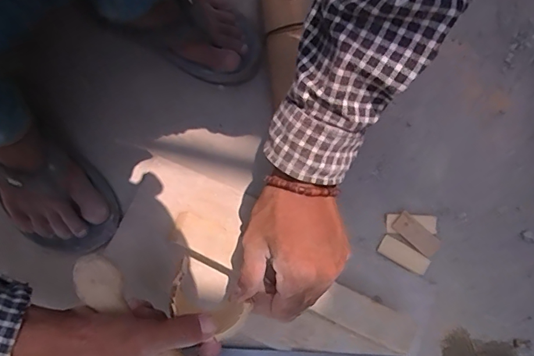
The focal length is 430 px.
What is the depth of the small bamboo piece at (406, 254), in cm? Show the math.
Edge pixels: (380, 241), (427, 268)
Actual size ~ 6.7 cm
Size in the image = sqrt((427 - 380)**2 + (268 - 241)**2) = 54 px
Depth = focal length * actual size / size in the image = 430 * 6.7 / 54 = 53.4 cm
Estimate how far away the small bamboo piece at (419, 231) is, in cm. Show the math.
Edge pixels: (397, 217), (436, 251)
Actual size ~ 6.4 cm
Size in the image = sqrt((436 - 397)**2 + (251 - 217)**2) = 52 px
Depth = focal length * actual size / size in the image = 430 * 6.4 / 52 = 52.9 cm
